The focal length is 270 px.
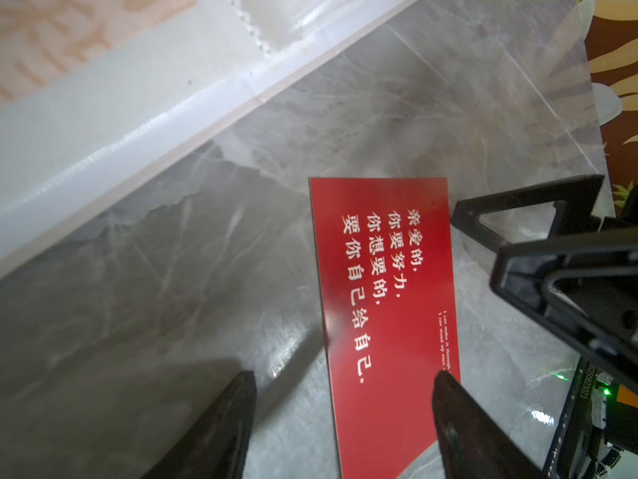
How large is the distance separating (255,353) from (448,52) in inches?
7.75

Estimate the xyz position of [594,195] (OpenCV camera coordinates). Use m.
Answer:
(0.156, -0.023, 0.137)

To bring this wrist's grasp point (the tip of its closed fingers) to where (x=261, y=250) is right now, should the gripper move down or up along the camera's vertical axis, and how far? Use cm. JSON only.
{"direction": "up", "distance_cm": 4.6}

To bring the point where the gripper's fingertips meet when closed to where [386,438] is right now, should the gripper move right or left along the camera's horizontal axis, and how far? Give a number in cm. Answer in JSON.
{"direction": "right", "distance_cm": 2.6}

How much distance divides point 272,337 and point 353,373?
1.78 inches

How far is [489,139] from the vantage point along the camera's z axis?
18.8cm

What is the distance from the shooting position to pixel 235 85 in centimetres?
9.5

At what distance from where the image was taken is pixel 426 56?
6.06 inches

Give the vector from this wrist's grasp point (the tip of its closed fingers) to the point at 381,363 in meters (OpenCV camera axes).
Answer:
(0.023, 0.009, 0.037)

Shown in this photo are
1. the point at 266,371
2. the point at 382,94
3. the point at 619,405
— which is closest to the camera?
the point at 266,371

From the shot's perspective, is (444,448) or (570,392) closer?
(444,448)

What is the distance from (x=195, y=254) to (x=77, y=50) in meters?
0.057

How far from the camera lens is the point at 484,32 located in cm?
18.7

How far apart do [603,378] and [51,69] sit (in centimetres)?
46.6

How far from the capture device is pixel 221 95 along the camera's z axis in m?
0.092

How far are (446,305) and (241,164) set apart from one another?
0.137 m

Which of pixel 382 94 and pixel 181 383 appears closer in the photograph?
pixel 181 383

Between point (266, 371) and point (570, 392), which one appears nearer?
point (266, 371)

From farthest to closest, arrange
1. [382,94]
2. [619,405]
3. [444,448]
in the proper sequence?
[619,405] → [382,94] → [444,448]

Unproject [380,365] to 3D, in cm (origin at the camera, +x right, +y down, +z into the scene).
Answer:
(3.1, 5.9, 13.2)

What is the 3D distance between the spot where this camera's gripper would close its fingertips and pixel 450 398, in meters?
0.036

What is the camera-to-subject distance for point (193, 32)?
0.277 feet

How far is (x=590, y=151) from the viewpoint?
30.8 centimetres

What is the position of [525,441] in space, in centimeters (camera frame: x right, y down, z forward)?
(17.2, 15.7, 20.8)

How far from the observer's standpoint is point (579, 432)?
0.810 ft

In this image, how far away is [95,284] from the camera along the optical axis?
8.2 centimetres
